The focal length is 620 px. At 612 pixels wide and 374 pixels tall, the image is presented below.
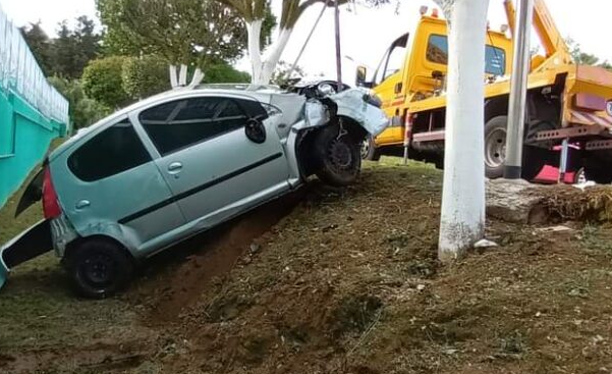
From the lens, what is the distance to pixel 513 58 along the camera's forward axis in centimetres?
696

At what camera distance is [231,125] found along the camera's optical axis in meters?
6.18

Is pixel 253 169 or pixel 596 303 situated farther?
pixel 253 169

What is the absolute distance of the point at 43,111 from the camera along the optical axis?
19.3 m

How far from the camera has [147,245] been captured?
587cm

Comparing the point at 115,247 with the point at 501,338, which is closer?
the point at 501,338

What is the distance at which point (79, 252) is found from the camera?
5667 mm

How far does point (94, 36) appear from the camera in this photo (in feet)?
237

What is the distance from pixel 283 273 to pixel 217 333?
82cm

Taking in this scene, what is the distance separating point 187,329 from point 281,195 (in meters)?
1.93

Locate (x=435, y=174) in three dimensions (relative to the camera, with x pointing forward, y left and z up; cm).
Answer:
(726, -151, 14)

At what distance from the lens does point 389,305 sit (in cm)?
385

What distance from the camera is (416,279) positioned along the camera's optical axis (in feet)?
13.9

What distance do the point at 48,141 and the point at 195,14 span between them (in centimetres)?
771

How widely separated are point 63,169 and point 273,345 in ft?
9.77

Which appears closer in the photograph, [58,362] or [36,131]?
[58,362]

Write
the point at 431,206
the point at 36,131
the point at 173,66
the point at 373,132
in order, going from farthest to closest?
the point at 173,66, the point at 36,131, the point at 373,132, the point at 431,206

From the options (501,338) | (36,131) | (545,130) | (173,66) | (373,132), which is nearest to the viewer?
(501,338)

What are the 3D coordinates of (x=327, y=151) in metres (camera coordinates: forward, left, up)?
(6.53, -0.22, 0.38)

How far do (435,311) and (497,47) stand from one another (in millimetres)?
9110

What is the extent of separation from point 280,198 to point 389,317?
307 cm

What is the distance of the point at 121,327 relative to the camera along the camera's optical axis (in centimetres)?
500

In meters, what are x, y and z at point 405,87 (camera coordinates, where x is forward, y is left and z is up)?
(11.49, -1.85, 1.86)
